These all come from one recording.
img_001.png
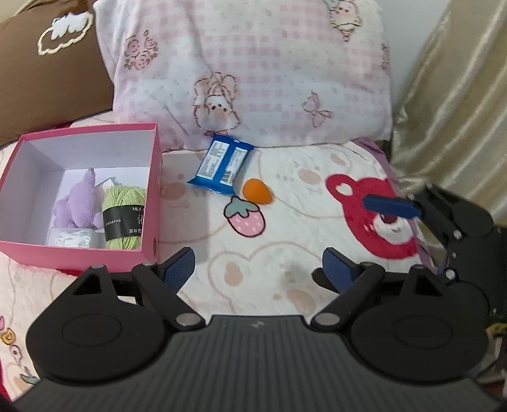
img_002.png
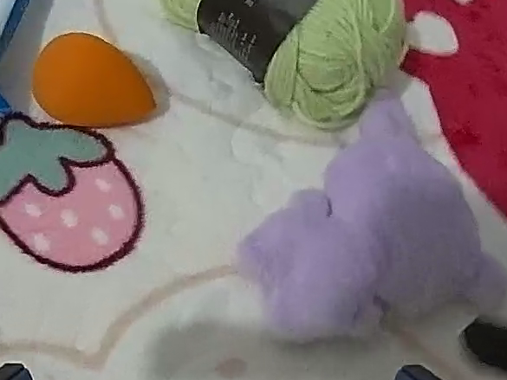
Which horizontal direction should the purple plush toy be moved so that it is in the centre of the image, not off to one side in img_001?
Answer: right
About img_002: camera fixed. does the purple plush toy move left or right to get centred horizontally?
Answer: left
